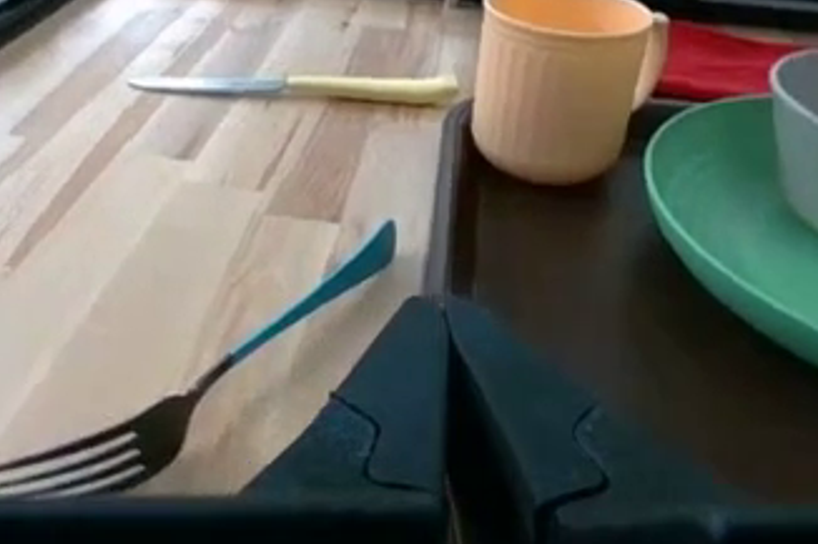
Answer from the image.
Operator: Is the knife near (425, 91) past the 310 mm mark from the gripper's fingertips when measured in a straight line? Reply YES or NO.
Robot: YES
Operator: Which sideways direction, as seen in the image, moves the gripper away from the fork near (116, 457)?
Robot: right
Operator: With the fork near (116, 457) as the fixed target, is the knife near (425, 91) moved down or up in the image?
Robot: down
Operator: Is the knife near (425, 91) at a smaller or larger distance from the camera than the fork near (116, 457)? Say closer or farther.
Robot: farther
